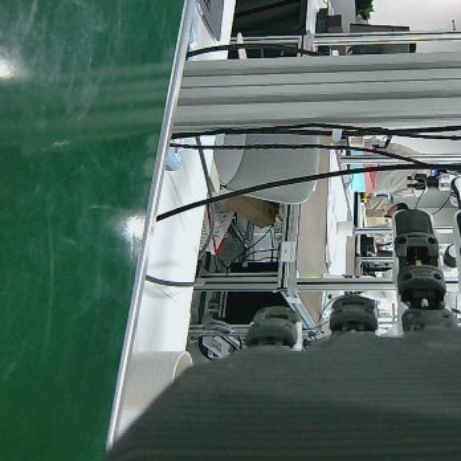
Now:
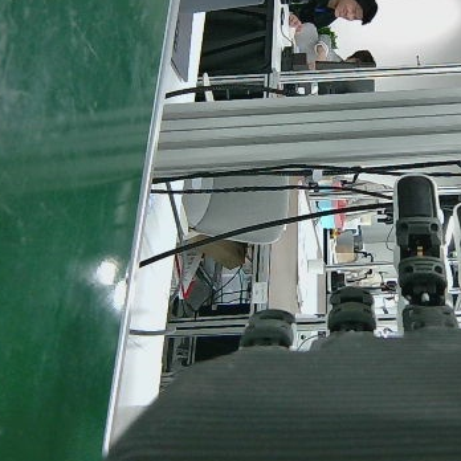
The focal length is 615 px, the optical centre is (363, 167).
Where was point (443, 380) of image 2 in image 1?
on the gripper
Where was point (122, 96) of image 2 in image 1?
[143, 50]
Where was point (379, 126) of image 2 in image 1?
[399, 88]
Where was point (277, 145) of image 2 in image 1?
[298, 104]
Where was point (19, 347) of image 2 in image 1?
[39, 280]
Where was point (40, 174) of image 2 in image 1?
[61, 121]
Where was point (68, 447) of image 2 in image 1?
[86, 375]
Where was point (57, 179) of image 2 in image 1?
[77, 127]
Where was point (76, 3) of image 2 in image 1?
out of view
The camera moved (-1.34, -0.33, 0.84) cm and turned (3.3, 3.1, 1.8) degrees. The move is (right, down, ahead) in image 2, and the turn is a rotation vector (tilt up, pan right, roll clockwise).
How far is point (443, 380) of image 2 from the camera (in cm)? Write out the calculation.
Match in image 1: it moves with the camera, so can't triangulate
Depth ≈ 8.1 cm
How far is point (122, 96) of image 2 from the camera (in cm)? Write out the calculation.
Match in image 1: (143, 50)
Lens distortion: small
Without the rotation = (143, 50) rotated by (-3.3, -3.1, -1.8) degrees = (104, 92)
Disparity in x = 104 − 122 = -18 px
Pixels from centre = 104 − 363 = -259 px
Depth = (focal length × move right − pixels from centre × move ahead) ÷ disparity = (615 × (-1.34) − (-259) × 0.84) ÷ (-18) = (-824.1 − (-217.56)) ÷ (-18) = -606.54 ÷ (-18) = 33.7 cm
